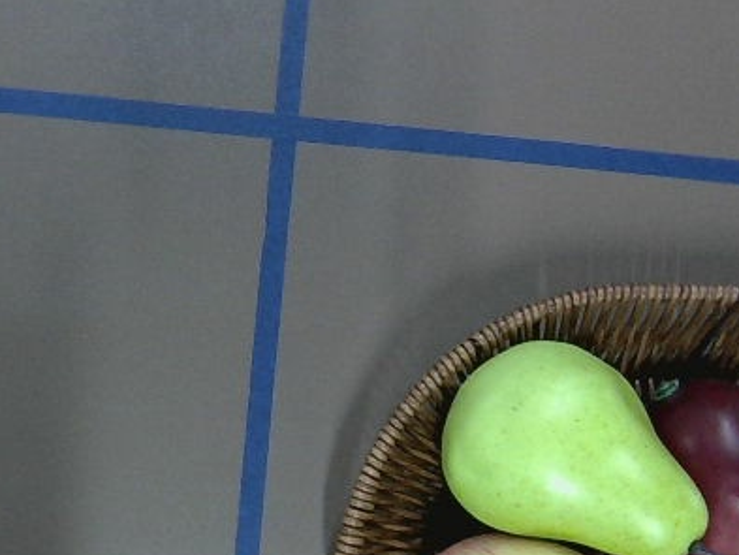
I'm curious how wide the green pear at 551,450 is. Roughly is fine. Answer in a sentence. Side to side, the width of the green pear at 551,450 is about 80 mm.
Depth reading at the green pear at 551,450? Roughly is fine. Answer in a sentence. The camera is separated from the green pear at 551,450 by 296 mm.
